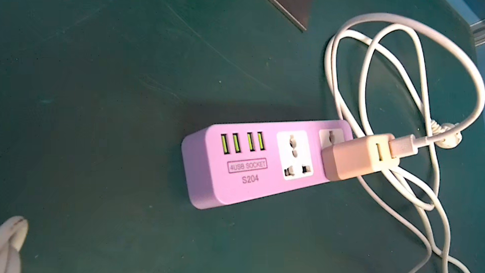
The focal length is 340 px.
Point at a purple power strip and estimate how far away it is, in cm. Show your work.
Position in the image: (255, 167)
Opposite edges: (263, 122), (275, 193)
Apparent size = √((275 − 263)² + (193 − 122)²) = 72 px
True size ≈ 4.7 cm
Depth = focal length × true size / apparent size = 340 × 4.7 / 72 = 22.2 cm
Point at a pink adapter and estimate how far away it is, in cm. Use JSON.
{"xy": [355, 157], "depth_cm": 24.8}
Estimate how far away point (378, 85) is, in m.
0.406
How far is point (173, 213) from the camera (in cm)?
21.7
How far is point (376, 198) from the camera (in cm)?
36.4
